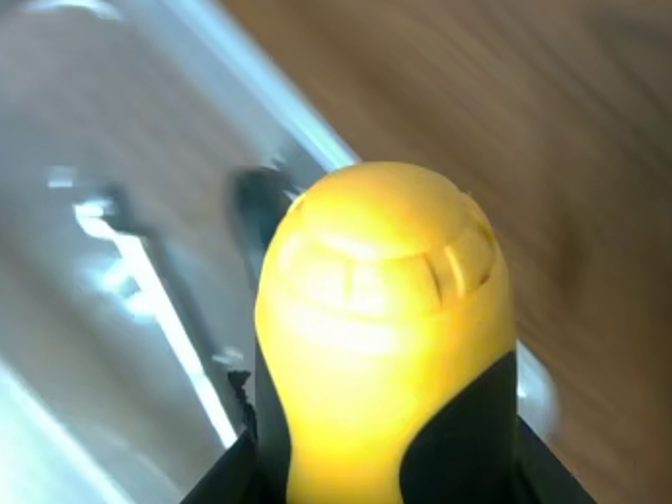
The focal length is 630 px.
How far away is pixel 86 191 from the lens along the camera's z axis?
0.322 m

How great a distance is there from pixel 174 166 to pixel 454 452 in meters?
0.278

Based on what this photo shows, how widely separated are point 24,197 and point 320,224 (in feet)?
0.954

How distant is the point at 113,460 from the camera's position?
31.1 cm

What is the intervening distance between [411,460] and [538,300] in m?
0.276

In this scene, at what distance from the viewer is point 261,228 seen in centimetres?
32.4

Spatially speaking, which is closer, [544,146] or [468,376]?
[468,376]

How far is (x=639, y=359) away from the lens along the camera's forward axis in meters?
0.327

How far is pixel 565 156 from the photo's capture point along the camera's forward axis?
0.336m

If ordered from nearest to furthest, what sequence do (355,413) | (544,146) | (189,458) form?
(355,413)
(189,458)
(544,146)

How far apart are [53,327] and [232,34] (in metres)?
0.173

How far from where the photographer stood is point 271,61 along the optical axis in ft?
1.091

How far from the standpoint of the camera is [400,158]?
331mm

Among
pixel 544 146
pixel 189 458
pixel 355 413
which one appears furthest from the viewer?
pixel 544 146

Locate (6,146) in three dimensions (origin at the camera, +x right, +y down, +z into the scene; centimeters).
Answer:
(-16.3, -5.3, 32.2)

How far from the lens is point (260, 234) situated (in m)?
0.324

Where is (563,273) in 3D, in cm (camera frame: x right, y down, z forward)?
(12.2, 1.1, 33.0)

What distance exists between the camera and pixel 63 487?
309mm

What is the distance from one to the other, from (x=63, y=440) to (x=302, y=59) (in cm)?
22.3

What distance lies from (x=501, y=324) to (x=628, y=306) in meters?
0.292

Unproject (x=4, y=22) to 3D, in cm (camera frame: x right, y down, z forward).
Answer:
(-16.8, -11.7, 32.8)

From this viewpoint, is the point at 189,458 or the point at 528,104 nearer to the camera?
the point at 189,458
